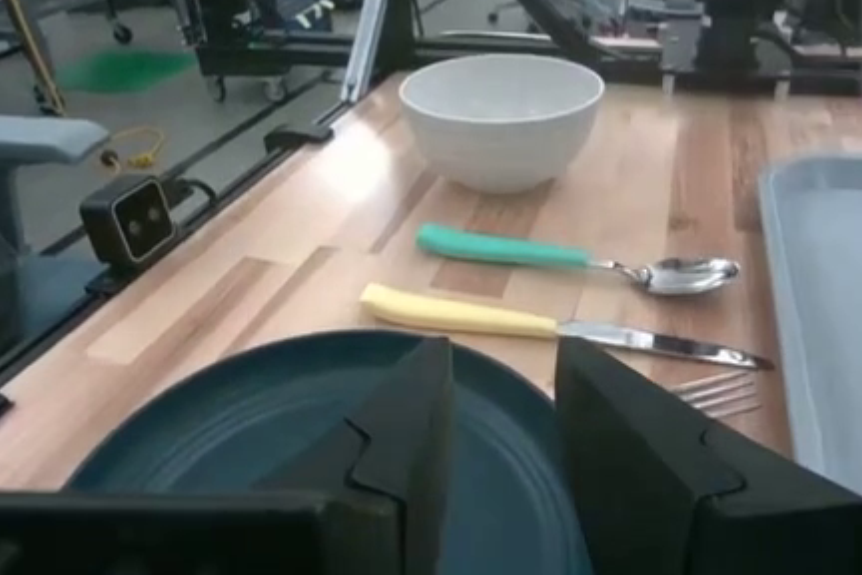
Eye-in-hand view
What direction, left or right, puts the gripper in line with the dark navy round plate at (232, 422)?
Left for the dark navy round plate at (232, 422).
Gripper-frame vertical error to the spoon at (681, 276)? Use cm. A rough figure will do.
In the tool frame, the vertical correction needed to align with the spoon at (681, 276) is 9 centimetres down.
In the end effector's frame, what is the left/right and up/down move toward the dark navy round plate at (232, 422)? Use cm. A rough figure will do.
You'd move 10 centimetres to the left and 12 centimetres down.
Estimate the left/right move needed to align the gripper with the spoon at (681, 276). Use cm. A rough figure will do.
Just about 13 centimetres to the right.
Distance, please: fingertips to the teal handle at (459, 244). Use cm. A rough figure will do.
Distance is 31 centimetres.
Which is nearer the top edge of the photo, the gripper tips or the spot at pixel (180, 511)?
The gripper tips are closer to the top edge than the spot at pixel (180, 511).
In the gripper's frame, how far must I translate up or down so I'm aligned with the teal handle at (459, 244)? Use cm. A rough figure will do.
The up/down offset of the teal handle at (459, 244) from the tool axis, in gripper coordinates, is 9 centimetres down.
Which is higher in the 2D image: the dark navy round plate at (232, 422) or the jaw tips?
The jaw tips are higher in the 2D image.
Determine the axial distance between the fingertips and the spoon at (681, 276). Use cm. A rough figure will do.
About 25 centimetres, forward only.
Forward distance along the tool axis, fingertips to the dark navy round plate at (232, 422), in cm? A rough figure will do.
Approximately 14 centimetres.
